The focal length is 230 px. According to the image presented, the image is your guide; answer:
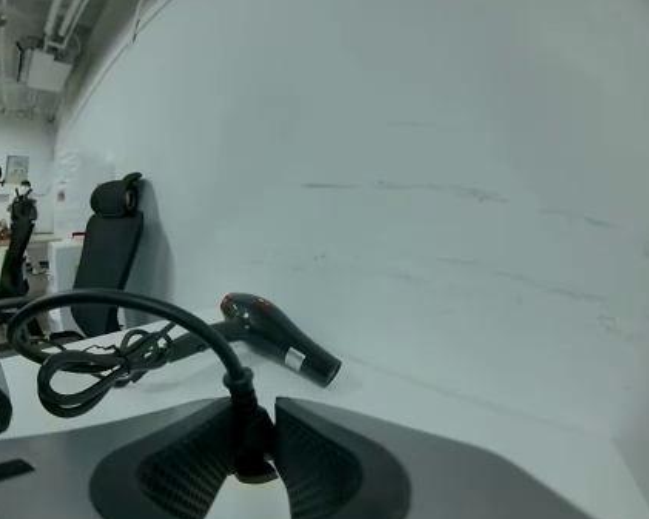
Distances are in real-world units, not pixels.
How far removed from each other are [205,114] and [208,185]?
0.734ft

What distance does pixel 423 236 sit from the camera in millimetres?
374

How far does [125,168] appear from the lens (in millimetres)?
798

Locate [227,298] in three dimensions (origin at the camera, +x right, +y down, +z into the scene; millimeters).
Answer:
(-177, 70, 398)

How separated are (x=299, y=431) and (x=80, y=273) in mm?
1144

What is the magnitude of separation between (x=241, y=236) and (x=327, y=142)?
0.275 metres

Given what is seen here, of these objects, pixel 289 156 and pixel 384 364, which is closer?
pixel 384 364

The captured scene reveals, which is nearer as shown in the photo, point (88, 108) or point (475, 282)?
point (475, 282)

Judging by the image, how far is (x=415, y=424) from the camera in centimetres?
26.5

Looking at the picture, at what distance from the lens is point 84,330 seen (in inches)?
22.08

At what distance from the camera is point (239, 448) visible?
0.275ft

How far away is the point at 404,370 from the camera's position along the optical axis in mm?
381

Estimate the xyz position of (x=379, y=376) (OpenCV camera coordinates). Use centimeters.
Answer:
(10.1, 19.4, 37.3)

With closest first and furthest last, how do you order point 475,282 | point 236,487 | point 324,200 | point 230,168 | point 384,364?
1. point 236,487
2. point 475,282
3. point 384,364
4. point 324,200
5. point 230,168

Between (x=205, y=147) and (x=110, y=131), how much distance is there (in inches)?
41.12

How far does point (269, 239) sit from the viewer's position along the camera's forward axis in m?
0.487

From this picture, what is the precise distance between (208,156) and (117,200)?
421 millimetres

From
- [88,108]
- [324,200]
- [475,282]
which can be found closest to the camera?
[475,282]

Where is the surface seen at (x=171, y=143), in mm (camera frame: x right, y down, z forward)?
(-479, -405, 632)

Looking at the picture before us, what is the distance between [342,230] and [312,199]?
0.086 meters

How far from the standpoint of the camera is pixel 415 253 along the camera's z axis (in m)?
0.379

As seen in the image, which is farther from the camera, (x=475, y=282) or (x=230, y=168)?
(x=230, y=168)

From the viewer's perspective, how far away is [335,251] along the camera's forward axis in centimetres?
43.2
